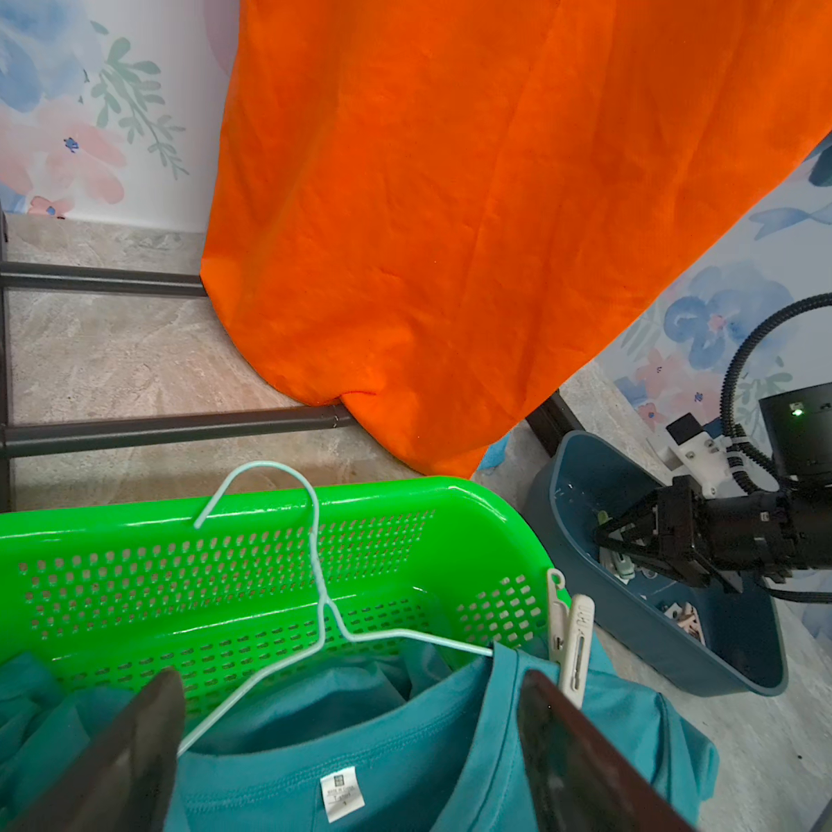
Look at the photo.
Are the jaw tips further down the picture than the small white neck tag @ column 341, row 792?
No.

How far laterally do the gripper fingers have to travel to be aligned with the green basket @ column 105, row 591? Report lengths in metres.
Something like 0.130 metres to the left.

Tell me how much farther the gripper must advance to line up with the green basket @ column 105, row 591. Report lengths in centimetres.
Approximately 12.0 centimetres.

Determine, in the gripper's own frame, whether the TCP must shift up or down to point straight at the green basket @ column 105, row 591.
It's down in the gripper's frame.

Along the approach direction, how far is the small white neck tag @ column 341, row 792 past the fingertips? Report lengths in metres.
Around 0.067 metres forward.

